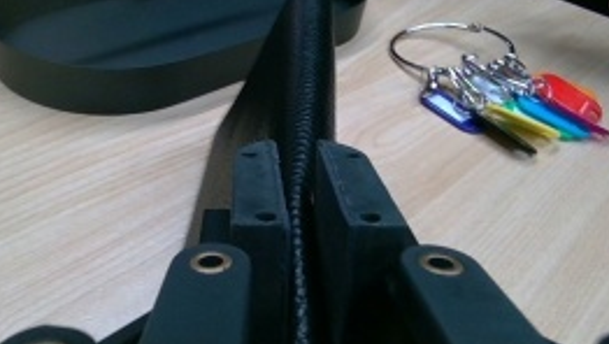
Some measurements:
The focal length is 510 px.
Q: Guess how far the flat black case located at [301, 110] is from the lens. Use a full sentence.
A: The camera sees the flat black case located at [301, 110] at a depth of 0.152 metres.
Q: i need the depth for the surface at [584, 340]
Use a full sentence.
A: The surface at [584, 340] has a depth from the camera of 0.223 metres.
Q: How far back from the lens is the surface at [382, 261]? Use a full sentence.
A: The depth at the surface at [382, 261] is 0.080 metres.
